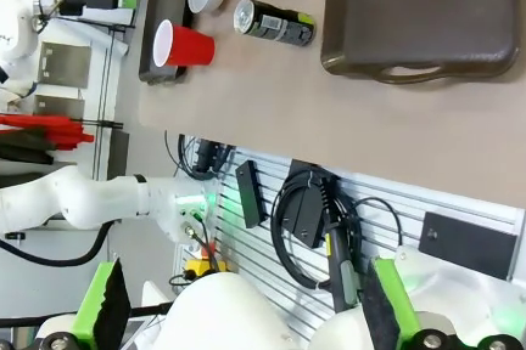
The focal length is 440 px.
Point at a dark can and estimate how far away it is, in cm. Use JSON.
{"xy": [256, 18], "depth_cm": 58.7}
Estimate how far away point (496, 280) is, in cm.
49.6
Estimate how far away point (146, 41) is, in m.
1.264
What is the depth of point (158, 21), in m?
1.211
